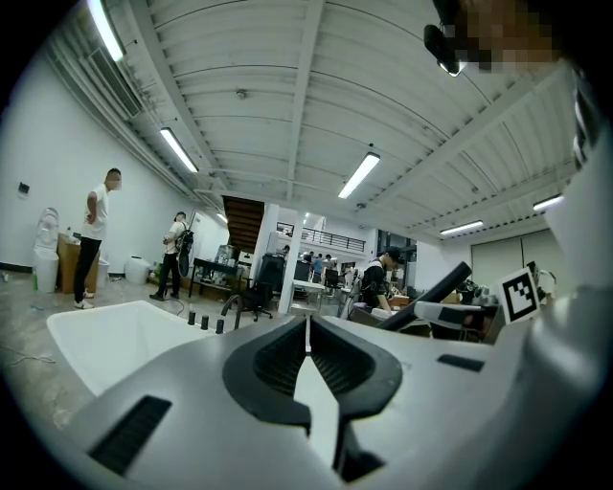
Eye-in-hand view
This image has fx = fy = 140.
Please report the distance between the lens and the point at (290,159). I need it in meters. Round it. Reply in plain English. Depth: 2.2 m.
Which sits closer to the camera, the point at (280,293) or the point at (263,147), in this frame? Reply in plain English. Pretty sure it's the point at (263,147).
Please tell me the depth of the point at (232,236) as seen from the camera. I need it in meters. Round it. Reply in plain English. It's 5.3 m away.
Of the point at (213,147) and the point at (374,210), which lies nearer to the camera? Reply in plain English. The closer one is the point at (213,147).
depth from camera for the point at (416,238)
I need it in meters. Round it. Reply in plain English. Around 4.3 m.
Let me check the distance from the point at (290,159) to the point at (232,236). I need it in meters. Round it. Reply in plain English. Around 4.2 m.
